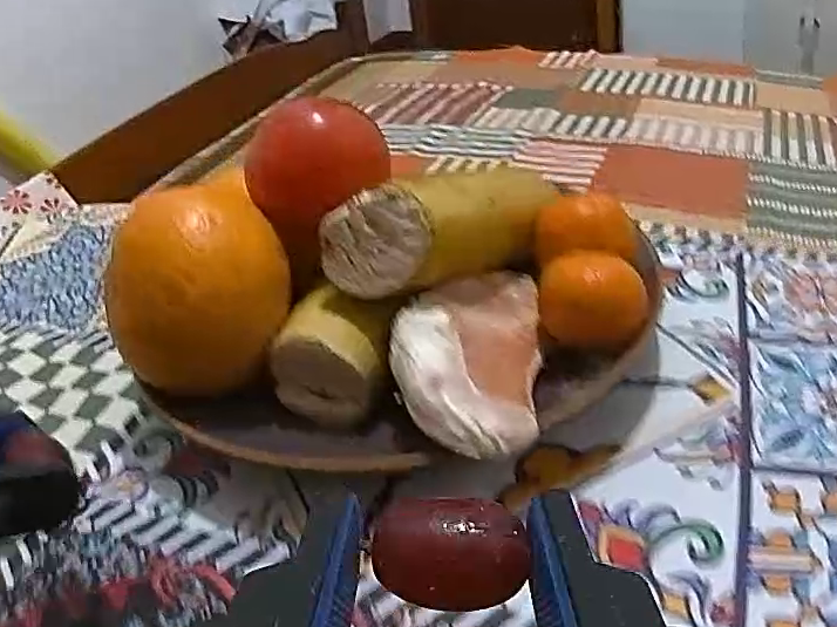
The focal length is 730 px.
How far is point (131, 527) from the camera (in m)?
0.21
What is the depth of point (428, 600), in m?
0.11
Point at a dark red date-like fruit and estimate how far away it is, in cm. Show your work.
Location: (453, 556)
Edges: (450, 499), (450, 610)
Size in pixels = 610 − 499 = 111 px
True size ≈ 1.8 cm
Distance = focal length × true size ÷ size in pixels = 730 × 1.8 ÷ 111 = 11.8 cm
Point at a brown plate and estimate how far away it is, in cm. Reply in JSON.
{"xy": [251, 424], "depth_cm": 21.7}
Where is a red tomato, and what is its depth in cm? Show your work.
Location: (315, 154)
Edges: (260, 208), (363, 113)
Size in pixels = √((363 − 260)² + (208 − 113)²) = 140 px
True size ≈ 4.5 cm
Distance = focal length × true size ÷ size in pixels = 730 × 4.5 ÷ 140 = 23.5 cm
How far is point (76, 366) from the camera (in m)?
0.29
